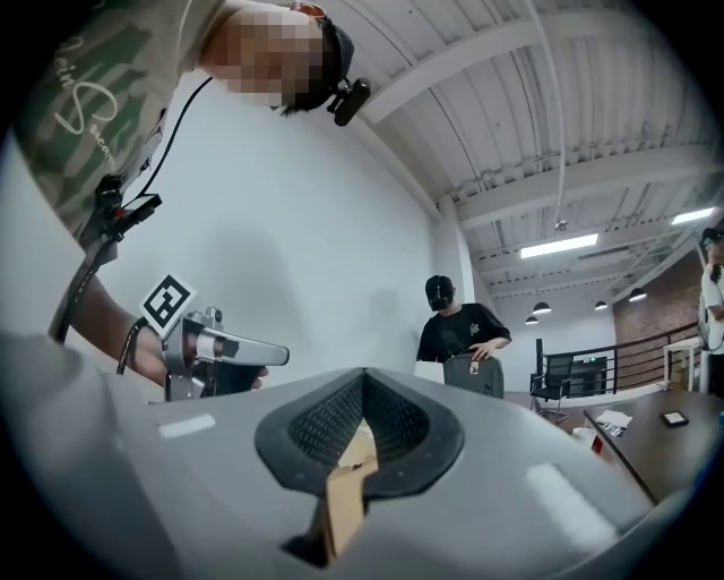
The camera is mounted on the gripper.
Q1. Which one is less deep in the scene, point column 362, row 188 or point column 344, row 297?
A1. Point column 344, row 297.

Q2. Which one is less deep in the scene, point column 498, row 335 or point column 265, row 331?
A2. Point column 265, row 331.

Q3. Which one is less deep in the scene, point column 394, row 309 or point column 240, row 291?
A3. Point column 240, row 291.

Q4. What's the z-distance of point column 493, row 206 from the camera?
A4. 158.9 centimetres.

